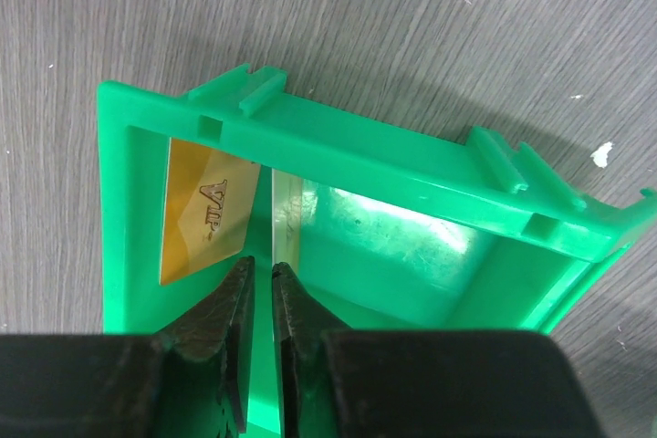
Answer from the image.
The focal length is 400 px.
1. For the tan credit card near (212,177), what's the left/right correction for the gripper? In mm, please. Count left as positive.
22
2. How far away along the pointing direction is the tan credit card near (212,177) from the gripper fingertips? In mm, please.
45
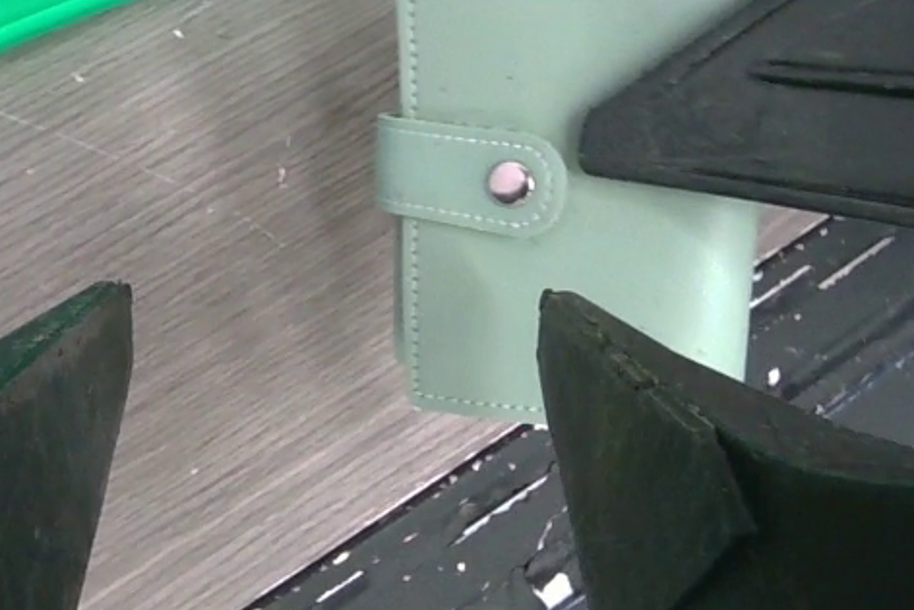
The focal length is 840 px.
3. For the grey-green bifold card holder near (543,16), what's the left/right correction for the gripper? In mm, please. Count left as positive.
-43
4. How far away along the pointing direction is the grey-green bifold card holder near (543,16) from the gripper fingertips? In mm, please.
59
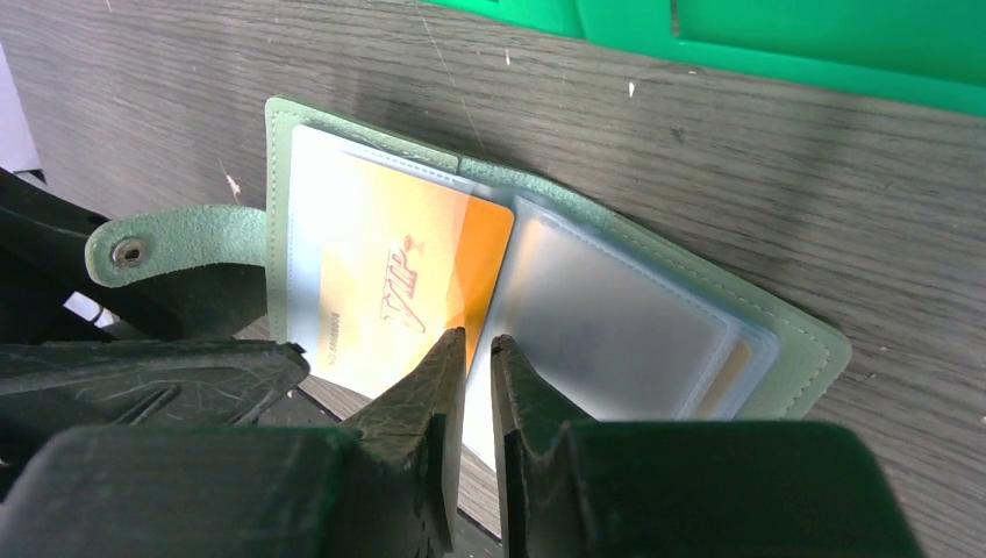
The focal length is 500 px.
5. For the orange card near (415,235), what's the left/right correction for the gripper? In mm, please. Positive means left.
17
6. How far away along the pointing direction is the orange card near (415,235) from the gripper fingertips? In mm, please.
22
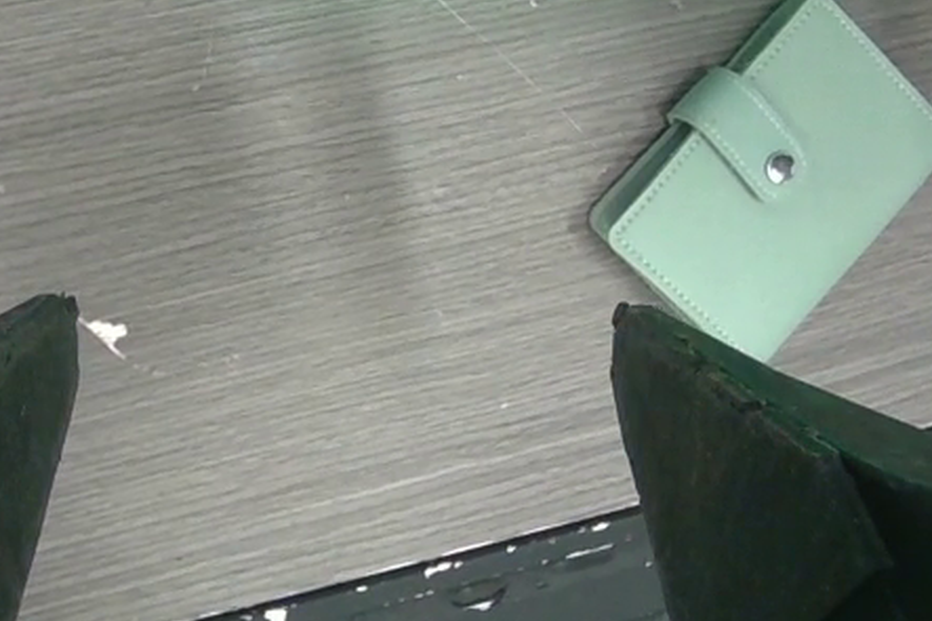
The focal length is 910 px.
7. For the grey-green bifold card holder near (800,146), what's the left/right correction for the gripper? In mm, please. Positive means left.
-142
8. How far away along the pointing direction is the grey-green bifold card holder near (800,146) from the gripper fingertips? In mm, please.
116
